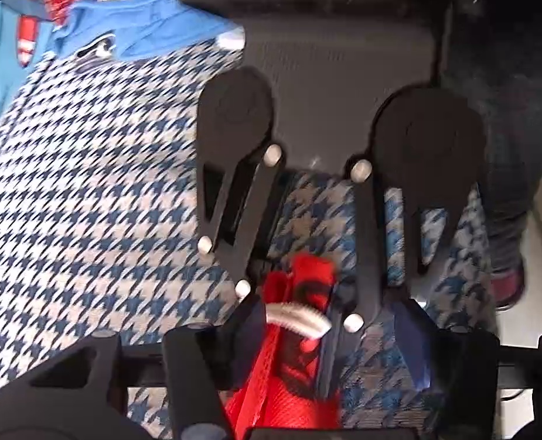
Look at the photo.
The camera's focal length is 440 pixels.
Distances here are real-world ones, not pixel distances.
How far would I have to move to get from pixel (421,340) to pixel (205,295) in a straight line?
8.5 inches.

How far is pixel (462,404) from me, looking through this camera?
2.7 inches.

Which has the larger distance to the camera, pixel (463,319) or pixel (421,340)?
Pixel (463,319).

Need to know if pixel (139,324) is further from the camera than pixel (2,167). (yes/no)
No.

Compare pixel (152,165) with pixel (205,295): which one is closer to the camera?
Pixel (205,295).

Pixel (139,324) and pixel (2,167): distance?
12.7 inches.

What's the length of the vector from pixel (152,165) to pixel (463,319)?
11.8 inches.

